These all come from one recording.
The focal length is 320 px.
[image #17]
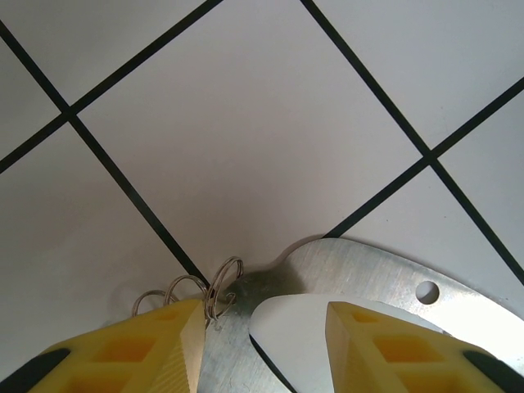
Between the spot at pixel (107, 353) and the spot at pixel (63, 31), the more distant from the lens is the spot at pixel (63, 31).
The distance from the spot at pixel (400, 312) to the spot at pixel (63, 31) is 17.0 centimetres.
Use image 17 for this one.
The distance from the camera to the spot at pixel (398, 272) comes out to 12.5 centimetres.
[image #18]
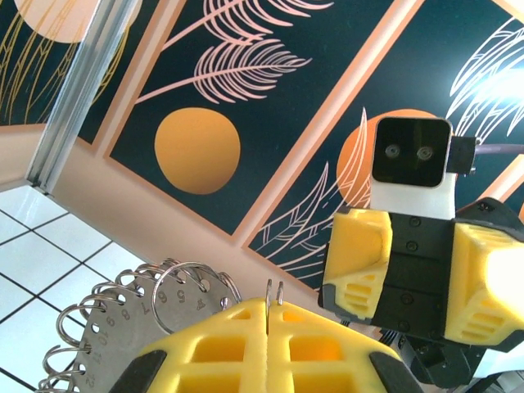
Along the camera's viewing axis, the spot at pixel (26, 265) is 47.9 centimetres out.
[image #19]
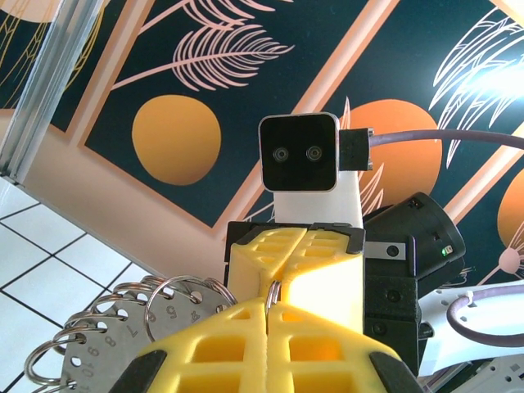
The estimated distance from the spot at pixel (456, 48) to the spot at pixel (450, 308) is 46.9 centimetres.
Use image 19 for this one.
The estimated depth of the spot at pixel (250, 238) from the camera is 14.0 centimetres.
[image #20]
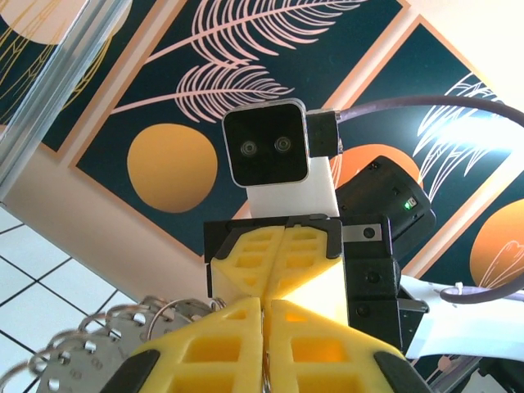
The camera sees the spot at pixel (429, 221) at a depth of 25.1 centimetres.
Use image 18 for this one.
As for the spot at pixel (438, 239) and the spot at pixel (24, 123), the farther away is the spot at pixel (24, 123).
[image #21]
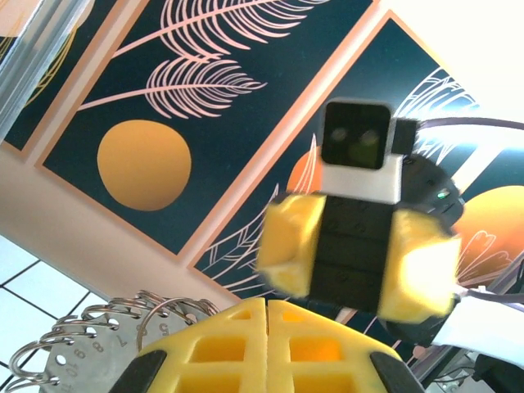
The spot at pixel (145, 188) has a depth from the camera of 63.3 centimetres.
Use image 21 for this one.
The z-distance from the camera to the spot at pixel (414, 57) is 59.9 centimetres.
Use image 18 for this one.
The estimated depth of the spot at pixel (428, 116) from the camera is 58.5 centimetres.
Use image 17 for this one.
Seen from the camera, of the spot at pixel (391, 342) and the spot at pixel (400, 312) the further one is the spot at pixel (400, 312).
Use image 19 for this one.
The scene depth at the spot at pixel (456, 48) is 54.3 centimetres.
